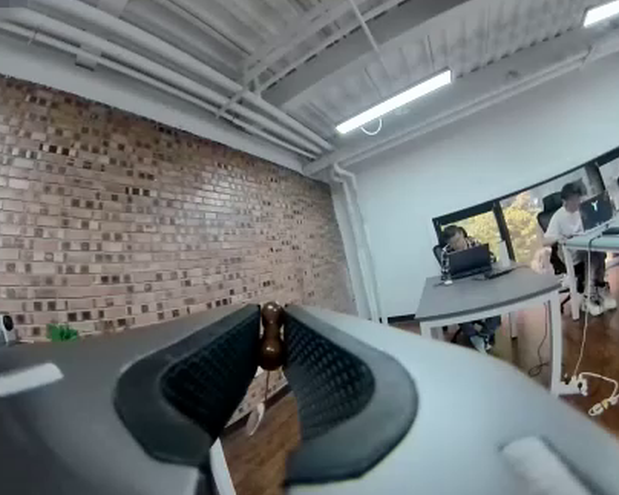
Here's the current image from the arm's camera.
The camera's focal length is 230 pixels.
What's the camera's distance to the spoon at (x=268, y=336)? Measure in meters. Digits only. 0.113
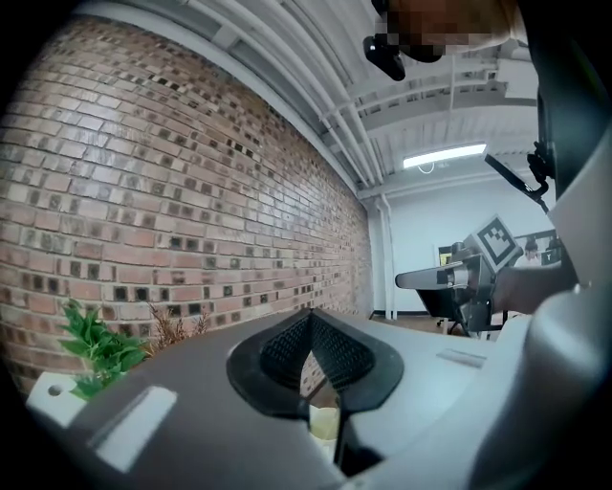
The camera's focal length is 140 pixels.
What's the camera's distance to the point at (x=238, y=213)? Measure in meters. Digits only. 0.637
